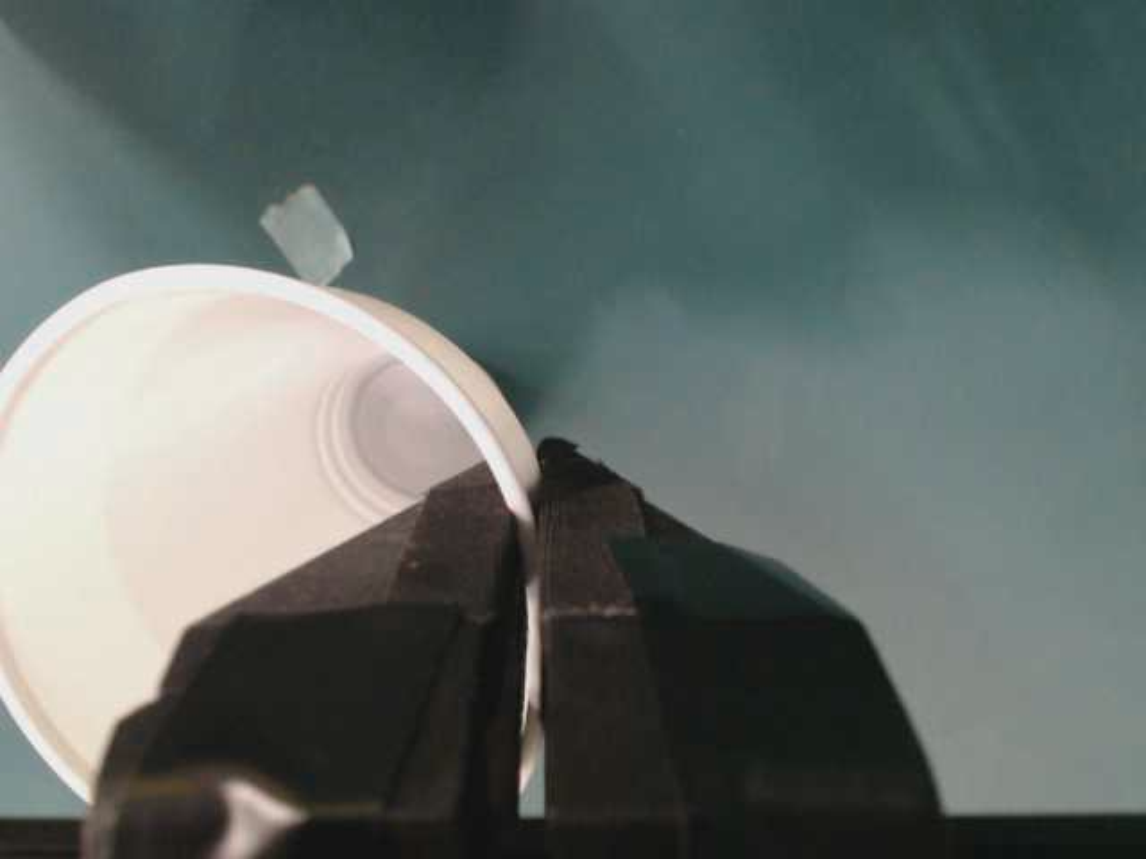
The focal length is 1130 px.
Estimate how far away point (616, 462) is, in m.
0.20
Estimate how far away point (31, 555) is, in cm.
13.5
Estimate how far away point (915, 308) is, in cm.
18.6
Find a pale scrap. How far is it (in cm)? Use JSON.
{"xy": [308, 233], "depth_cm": 19.6}
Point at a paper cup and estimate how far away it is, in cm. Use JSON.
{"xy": [217, 482], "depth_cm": 15.7}
